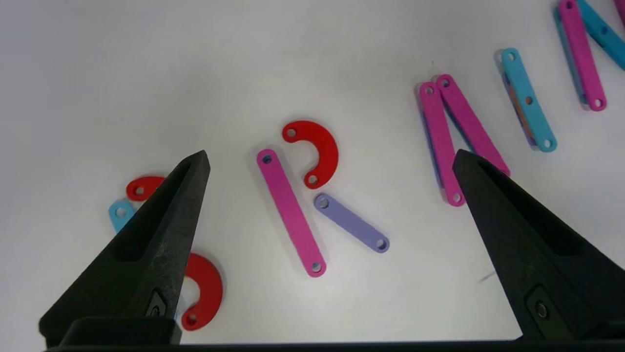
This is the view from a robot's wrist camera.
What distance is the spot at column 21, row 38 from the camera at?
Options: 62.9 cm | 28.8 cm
28.8 cm
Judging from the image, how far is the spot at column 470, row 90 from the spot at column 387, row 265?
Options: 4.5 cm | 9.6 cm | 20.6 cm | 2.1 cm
20.6 cm
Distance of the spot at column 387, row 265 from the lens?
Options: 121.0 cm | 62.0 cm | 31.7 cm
31.7 cm
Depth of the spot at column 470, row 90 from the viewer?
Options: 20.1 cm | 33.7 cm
33.7 cm
